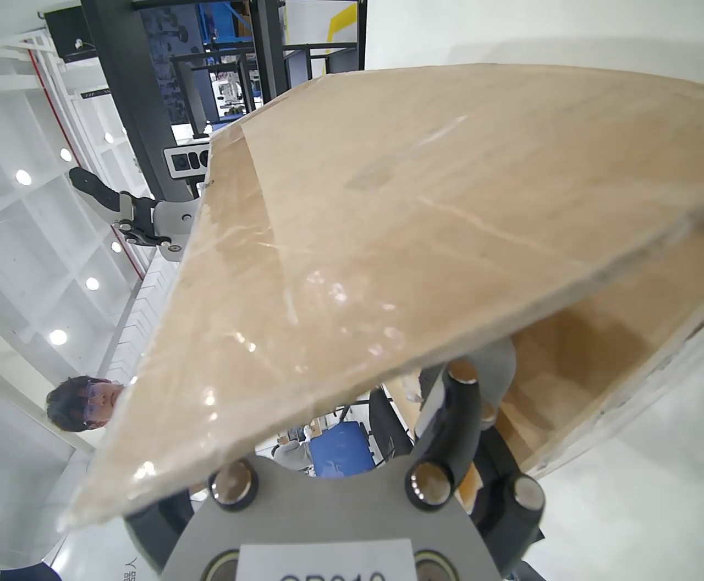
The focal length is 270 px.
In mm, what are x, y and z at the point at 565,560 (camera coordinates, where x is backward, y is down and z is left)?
(-264, 313, -255)

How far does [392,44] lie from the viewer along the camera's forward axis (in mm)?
404

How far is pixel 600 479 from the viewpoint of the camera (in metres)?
0.223

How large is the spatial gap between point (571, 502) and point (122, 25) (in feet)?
3.517

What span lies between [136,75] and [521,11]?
74.7 cm

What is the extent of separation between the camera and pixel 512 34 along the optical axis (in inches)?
8.82

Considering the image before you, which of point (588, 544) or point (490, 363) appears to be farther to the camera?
point (588, 544)

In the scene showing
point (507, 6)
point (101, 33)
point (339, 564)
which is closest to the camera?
point (339, 564)

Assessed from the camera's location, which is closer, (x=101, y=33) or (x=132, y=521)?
(x=132, y=521)

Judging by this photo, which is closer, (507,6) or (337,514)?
(337,514)

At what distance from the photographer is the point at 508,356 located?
2.99 inches

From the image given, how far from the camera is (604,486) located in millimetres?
220

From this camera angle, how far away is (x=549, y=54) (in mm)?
199

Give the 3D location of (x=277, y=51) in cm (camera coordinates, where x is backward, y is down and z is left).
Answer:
(-54.1, -49.2, 13.8)

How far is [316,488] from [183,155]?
34.7 centimetres

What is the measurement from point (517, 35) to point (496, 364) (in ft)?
1.015

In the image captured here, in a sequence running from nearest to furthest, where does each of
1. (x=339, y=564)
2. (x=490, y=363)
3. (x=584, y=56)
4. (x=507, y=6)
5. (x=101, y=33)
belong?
(x=339, y=564)
(x=490, y=363)
(x=584, y=56)
(x=507, y=6)
(x=101, y=33)

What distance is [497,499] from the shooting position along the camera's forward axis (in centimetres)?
6.6

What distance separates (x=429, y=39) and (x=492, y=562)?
47.3 cm

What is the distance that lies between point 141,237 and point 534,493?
0.991 feet

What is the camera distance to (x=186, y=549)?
0.047m

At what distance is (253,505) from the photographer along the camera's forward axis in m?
0.053

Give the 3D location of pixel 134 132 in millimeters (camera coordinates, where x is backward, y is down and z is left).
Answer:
(-536, -319, 436)
